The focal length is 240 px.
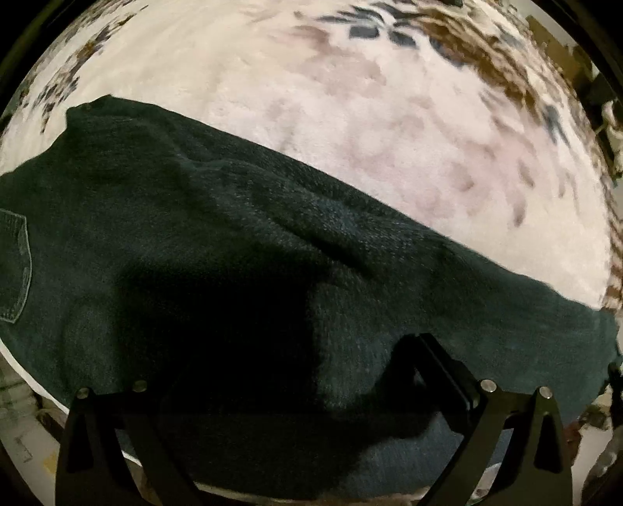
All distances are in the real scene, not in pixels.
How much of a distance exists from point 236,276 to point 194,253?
0.021m

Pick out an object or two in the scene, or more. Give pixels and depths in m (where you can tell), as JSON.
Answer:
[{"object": "bed", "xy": [351, 129], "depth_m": 0.104}, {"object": "back pocket", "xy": [16, 265]}]

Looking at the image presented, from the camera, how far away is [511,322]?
0.347 feet

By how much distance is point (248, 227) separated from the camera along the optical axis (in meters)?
0.094

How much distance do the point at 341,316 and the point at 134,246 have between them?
0.337 feet

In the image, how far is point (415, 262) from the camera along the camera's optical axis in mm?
100

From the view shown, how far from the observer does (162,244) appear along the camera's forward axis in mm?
92

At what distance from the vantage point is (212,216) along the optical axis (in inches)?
3.66

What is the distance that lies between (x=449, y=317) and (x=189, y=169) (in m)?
0.145

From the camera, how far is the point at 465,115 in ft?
0.350

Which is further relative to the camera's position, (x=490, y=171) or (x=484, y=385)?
(x=490, y=171)

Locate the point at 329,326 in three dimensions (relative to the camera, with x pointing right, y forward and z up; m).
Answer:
(0.006, 0.096, -0.025)

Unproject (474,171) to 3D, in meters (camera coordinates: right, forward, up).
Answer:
(0.093, 0.108, 0.055)

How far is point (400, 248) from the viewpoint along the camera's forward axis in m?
0.099

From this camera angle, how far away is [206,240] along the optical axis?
93 mm

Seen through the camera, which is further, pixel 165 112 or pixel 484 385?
pixel 165 112

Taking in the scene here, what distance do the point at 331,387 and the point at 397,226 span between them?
7.6 centimetres
